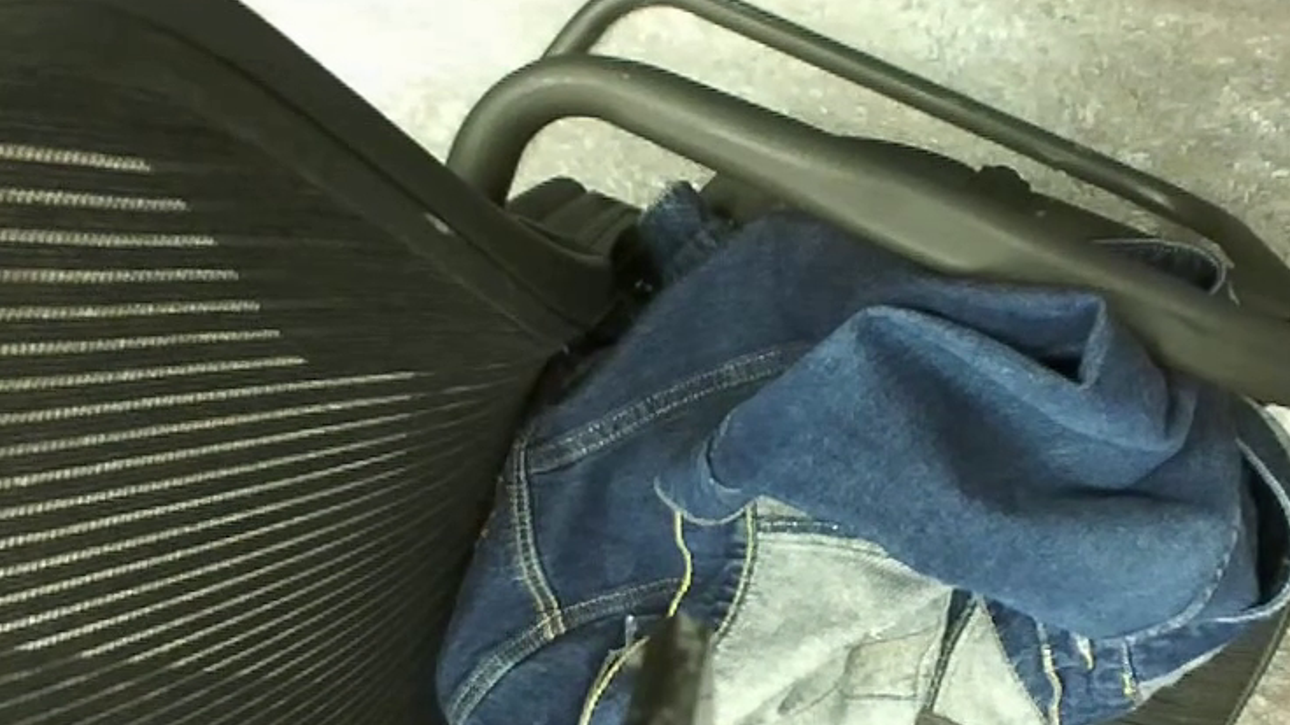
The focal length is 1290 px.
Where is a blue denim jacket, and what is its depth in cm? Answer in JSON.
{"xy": [880, 461], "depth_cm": 45.2}
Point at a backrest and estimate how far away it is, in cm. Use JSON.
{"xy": [118, 335], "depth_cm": 33.8}
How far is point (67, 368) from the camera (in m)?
0.33
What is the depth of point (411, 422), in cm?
51.5
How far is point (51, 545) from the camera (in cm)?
36.8
